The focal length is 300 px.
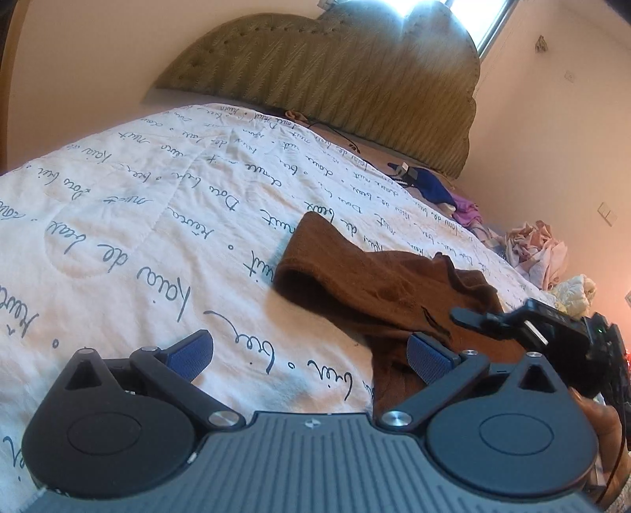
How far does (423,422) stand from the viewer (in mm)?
61

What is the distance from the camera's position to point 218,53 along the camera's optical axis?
60.5cm

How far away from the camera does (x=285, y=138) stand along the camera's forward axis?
1.455 feet

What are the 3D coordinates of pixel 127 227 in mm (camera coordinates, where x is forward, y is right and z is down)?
(175, -127, -26)

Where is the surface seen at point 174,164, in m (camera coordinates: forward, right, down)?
(0.278, -0.144, -0.107)

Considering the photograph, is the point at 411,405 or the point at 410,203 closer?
the point at 411,405

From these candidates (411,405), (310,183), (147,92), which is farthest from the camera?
(147,92)

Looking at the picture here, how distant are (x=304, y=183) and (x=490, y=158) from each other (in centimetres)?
224.4

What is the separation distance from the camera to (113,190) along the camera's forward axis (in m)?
0.204

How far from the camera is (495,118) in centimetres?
181.8

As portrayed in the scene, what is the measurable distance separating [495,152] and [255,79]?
201.8 centimetres

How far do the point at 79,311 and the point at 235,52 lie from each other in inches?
30.98

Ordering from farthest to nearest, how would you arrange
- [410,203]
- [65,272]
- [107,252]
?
[410,203]
[107,252]
[65,272]

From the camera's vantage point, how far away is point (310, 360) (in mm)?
193

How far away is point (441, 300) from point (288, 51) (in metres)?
0.796

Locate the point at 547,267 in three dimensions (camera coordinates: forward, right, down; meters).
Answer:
(0.821, 0.871, 0.008)

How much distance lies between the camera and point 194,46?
560 mm

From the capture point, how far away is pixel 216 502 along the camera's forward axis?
0.117 feet

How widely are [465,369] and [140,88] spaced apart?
0.848 metres

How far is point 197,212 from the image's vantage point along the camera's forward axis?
23.0cm

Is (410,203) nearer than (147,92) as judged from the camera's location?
Yes

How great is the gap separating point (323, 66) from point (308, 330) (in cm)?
91.2
